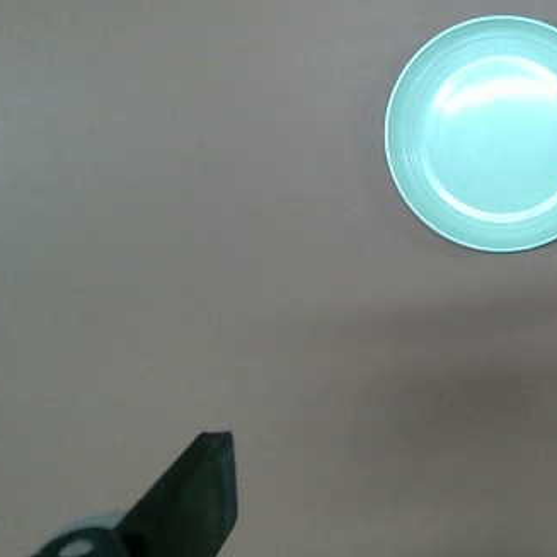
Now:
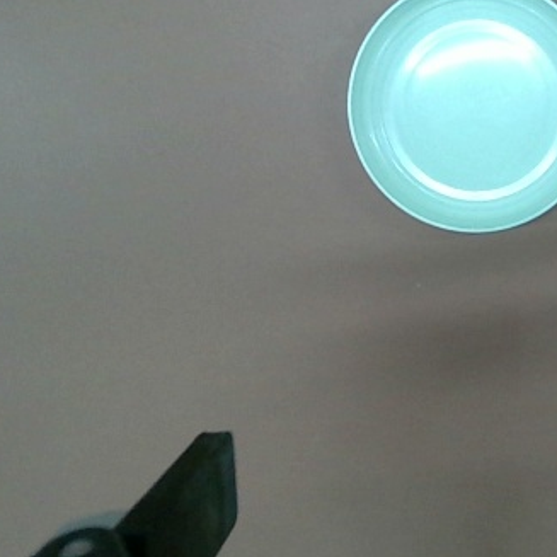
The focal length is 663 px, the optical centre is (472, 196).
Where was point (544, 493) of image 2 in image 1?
[554, 508]
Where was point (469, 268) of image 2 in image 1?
[490, 286]
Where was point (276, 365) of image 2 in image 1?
[302, 374]
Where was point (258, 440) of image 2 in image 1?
[280, 447]
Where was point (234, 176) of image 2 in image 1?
[273, 192]
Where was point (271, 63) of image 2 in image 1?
[314, 89]
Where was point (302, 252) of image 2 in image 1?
[333, 266]
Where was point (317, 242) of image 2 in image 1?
[348, 257]
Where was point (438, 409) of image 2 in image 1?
[455, 422]
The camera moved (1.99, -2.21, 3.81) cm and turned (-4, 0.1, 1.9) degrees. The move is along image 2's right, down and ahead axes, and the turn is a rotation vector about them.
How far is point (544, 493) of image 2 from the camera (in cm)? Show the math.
Same point in image 1: (554, 508)
Lens distortion: small
With the camera's turn undone = (554, 508) rotated by (4, -0.1, -1.9) degrees = (560, 450)
Disparity in y = 450 − 493 = -43 px
Pixels from centre = 450 − 196 = 254 px
Depth = (focal length × move down − pixels from centre × move ahead) ÷ disparity = (663 × (-2.21) − 254 × 3.81) ÷ (-43) = (-1465.23 − 967.74) ÷ (-43) = -2432.97 ÷ (-43) = 56.6 cm
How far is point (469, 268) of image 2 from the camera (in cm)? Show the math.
Same point in image 1: (490, 286)
Lens distortion: small
With the camera's turn undone = (490, 286) rotated by (4, -0.1, -1.9) degrees = (491, 239)
Disparity in y = 239 − 268 = -29 px
Pixels from centre = 239 − 196 = 43 px
Depth = (focal length × move down − pixels from centre × move ahead) ÷ disparity = (663 × (-2.21) − 43 × 3.81) ÷ (-29) = (-1465.23 − 163.83) ÷ (-29) = -1629.06 ÷ (-29) = 56.2 cm
